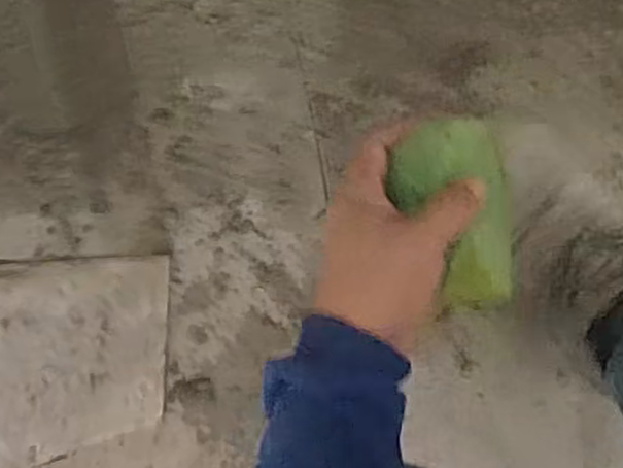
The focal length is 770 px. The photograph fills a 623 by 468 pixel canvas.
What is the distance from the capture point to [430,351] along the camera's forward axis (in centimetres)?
69.6

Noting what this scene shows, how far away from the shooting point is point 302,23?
0.71 metres

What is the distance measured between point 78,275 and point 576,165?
0.41 m

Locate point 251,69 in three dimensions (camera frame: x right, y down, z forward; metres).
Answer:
(-0.055, -0.152, 0.719)

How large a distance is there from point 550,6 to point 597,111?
0.10 metres

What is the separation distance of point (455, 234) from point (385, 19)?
36.4cm

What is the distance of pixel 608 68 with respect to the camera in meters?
0.68

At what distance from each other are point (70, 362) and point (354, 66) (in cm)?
35.3

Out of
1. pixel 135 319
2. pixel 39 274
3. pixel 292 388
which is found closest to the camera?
pixel 292 388

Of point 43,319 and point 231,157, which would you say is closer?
point 43,319

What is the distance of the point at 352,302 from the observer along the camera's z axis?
38.5 centimetres

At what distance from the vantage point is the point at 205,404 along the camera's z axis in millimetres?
728

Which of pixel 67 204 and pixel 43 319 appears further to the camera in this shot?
pixel 67 204

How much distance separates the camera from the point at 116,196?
736 millimetres

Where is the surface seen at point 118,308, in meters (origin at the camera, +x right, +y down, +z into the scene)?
(-0.162, 0.063, 0.661)

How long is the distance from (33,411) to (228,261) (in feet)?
0.72

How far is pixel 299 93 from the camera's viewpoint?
70.9 centimetres

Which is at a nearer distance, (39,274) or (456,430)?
(39,274)

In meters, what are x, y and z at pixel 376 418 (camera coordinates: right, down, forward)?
(0.033, 0.093, 0.391)

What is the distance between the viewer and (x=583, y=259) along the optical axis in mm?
578

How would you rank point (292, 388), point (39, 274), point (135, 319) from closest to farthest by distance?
point (292, 388), point (39, 274), point (135, 319)

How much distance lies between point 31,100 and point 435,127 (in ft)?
1.58

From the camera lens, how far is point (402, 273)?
39.0cm
